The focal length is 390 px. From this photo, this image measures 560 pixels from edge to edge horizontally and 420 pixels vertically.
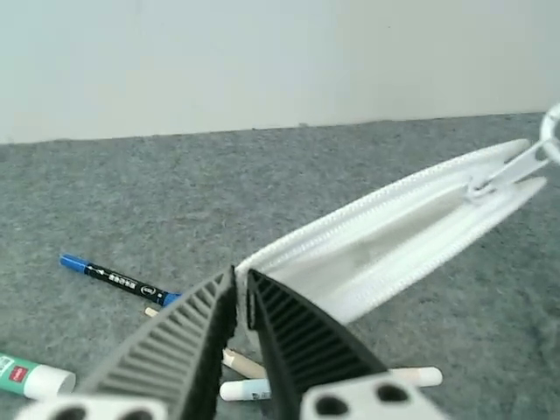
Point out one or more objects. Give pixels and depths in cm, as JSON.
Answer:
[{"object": "slider", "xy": [479, 185], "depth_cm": 16.4}]

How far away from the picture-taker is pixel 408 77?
1.835 feet

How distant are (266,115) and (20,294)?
0.352m

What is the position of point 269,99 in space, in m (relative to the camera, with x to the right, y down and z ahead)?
(-0.012, -0.148, 0.525)

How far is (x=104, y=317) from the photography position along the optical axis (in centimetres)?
30.9

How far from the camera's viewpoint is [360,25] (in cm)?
48.7

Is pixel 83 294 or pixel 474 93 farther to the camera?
pixel 474 93

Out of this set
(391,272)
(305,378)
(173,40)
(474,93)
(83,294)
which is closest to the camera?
(305,378)

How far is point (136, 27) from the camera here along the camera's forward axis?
1.390 ft

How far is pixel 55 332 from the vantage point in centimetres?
29.7

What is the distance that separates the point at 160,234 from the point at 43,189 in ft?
0.448

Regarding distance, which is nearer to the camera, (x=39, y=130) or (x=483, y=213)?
(x=483, y=213)

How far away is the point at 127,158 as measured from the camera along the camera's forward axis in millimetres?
447

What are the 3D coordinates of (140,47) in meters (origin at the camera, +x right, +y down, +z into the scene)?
(-0.153, -0.180, 0.439)

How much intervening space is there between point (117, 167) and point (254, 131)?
0.174 meters

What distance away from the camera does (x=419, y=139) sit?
545mm

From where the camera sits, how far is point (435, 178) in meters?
0.159

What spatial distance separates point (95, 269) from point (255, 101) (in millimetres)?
298
